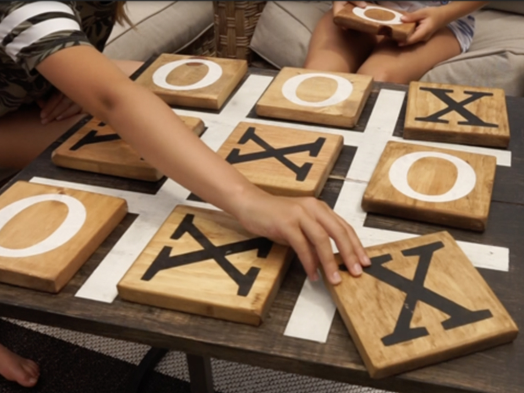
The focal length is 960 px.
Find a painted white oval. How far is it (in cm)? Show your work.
Location: (451, 195)
Opposite edges: (390, 172), (476, 181)
Apparent size = √((476 - 390)² + (181 - 172)²) = 86 px
True size ≈ 12.0 cm
Depth = focal length · true size / apparent size = 960 · 12.0 / 86 = 134.0 cm
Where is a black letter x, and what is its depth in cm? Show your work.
Location: (420, 295)
Opposite edges: (378, 256), (453, 327)
Apparent size = √((453 - 378)² + (327 - 256)²) = 103 px
True size ≈ 12.2 cm
Depth = focal length · true size / apparent size = 960 · 12.2 / 103 = 113.7 cm
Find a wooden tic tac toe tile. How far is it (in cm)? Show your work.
Location: (420, 305)
Opposite edges: (335, 302), (506, 311)
Apparent size = √((506 - 335)² + (311 - 302)²) = 171 px
True size ≈ 20.2 cm
Depth = focal length · true size / apparent size = 960 · 20.2 / 171 = 113.4 cm
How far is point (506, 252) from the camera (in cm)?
123.4
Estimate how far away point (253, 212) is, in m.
1.211
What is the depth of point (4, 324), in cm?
183.6
